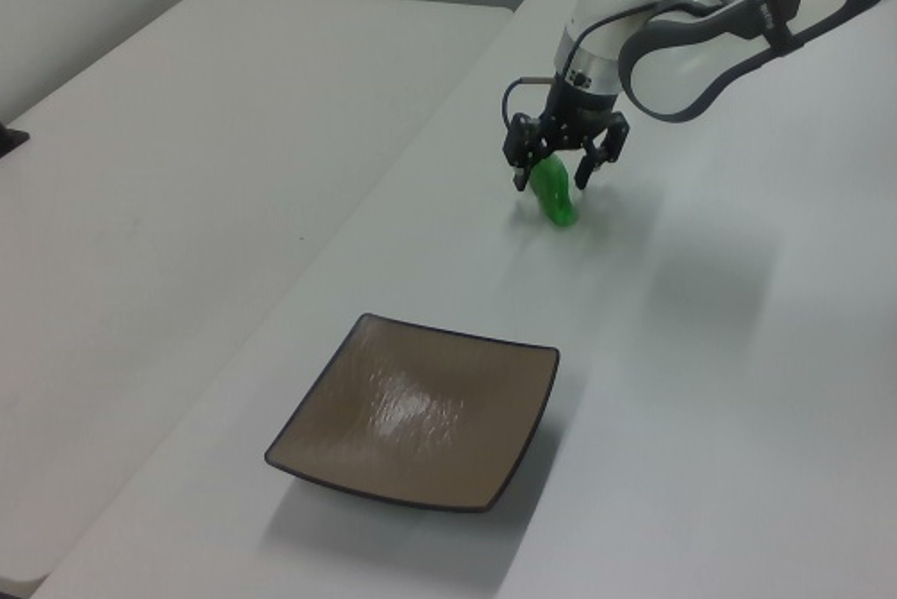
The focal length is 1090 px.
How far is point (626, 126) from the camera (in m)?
1.270
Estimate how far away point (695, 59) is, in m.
1.009
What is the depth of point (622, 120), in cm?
127.1
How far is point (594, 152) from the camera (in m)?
1.281
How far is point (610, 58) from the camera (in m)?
1.140
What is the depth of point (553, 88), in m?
1.217
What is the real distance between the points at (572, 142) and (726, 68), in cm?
28.7
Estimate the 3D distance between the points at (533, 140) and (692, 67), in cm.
29.5
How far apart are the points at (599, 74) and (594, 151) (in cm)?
14.3
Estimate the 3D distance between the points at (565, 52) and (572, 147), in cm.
14.1
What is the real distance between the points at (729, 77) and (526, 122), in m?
0.280
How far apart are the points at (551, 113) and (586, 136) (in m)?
0.056
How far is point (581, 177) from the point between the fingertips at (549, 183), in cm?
4.1
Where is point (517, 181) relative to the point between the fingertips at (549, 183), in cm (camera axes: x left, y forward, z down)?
4.0, -3.1, 0.0
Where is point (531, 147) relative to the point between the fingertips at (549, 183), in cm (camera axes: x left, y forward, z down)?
2.3, -4.6, -3.9
